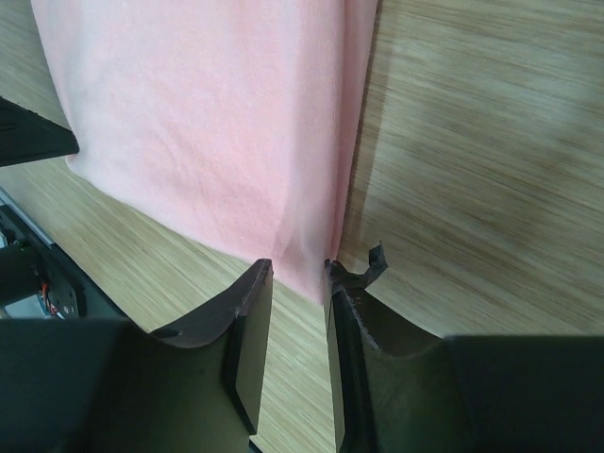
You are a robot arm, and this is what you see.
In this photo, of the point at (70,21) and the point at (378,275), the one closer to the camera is the point at (378,275).
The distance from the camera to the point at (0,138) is 9.4 inches.
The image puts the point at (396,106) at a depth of 4.9 inches.
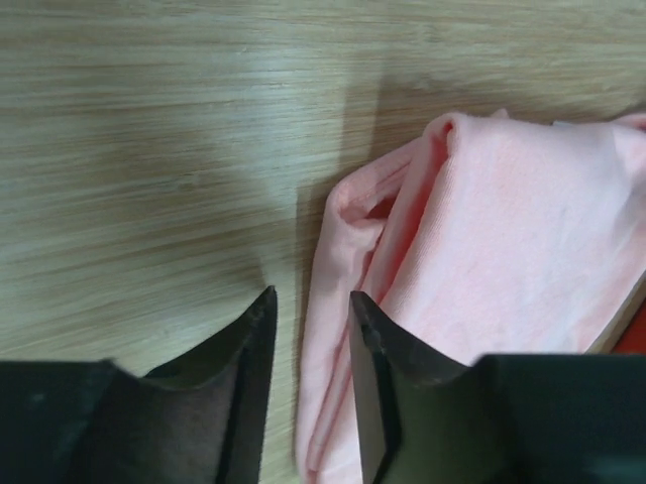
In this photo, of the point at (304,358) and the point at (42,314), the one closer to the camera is the point at (42,314).
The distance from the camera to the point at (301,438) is 8.5 inches.
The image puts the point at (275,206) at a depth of 5.4 inches.
